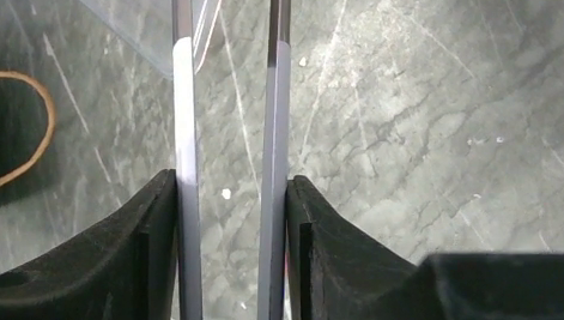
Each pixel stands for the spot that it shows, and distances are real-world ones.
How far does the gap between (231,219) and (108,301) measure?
230 mm

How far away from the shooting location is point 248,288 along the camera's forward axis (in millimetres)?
310

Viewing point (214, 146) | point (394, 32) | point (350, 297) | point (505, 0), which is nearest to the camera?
point (350, 297)

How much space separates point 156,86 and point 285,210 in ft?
0.702

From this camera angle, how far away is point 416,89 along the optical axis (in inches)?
8.34

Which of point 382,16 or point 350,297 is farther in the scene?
point 382,16

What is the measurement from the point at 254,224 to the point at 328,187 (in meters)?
0.060

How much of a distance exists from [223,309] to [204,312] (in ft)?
0.067

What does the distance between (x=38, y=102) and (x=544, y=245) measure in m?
0.411

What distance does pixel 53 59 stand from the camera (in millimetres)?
417

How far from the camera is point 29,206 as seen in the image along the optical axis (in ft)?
1.689

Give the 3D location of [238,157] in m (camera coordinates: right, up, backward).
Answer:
(-0.025, 0.002, -0.291)

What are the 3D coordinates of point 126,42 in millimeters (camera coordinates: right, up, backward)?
(-105, 79, -340)

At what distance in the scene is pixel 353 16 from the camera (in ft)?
0.730

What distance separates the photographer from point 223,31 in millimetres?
277

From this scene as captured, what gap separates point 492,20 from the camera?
0.186 metres

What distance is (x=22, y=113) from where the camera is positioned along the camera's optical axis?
0.478 m

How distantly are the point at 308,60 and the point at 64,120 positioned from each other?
26.7cm

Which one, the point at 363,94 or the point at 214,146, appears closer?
the point at 363,94

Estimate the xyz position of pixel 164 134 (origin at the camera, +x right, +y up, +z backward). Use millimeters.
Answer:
(-76, 17, -333)

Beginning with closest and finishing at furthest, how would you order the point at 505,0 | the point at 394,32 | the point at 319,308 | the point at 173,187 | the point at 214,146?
the point at 319,308
the point at 173,187
the point at 505,0
the point at 394,32
the point at 214,146

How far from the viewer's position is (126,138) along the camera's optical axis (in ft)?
1.198

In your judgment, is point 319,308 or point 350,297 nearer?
point 350,297
